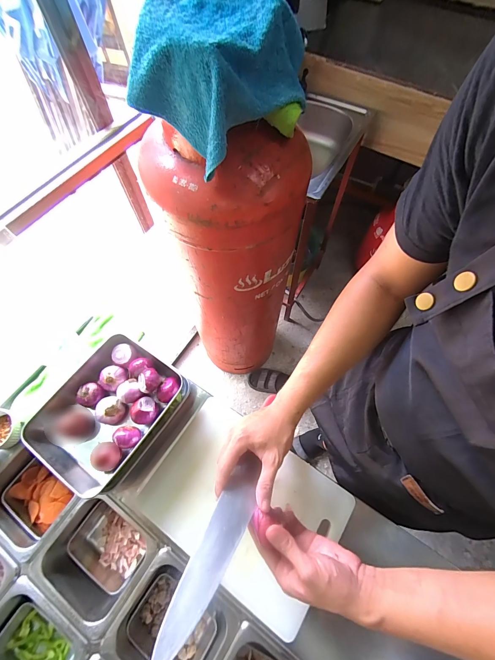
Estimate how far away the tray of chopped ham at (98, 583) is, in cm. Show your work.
Endpoints: (133, 520), (58, 610)
Actual span ≈ 22.3 cm
Span in the image = √((133 - 58)² + (610 - 520)²) = 117 px
Focal length ≈ 280 px
Depth = focal length · actual span / span in the image = 280 · 22.3 / 117 = 53.4 cm
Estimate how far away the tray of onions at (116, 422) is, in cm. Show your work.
Endpoints: (160, 359), (52, 474)
Actual span ≈ 30.2 cm
Span in the image = √((160 - 52)² + (474 - 359)²) = 158 px
Depth = focal length · actual span / span in the image = 280 · 30.2 / 158 = 53.5 cm
